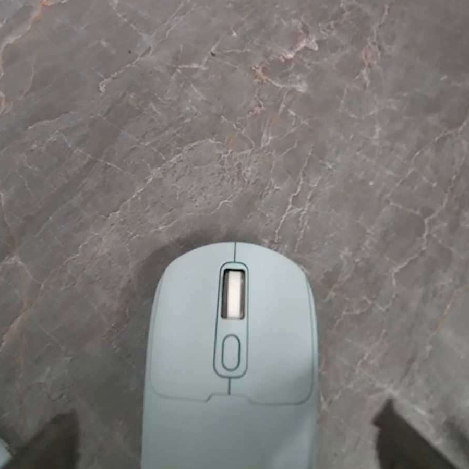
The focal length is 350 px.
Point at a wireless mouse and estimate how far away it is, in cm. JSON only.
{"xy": [229, 445], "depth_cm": 10.3}
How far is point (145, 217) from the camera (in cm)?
15.9
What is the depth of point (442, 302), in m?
0.144
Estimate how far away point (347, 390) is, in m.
0.136
